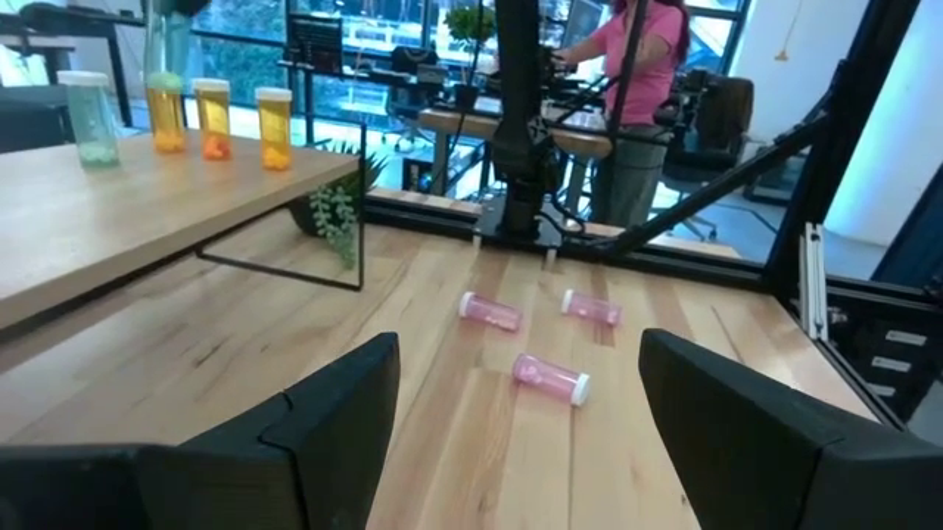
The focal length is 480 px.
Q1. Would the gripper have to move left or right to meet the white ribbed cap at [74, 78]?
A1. left

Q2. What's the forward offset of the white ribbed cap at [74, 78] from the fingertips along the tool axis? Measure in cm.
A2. 23.9 cm

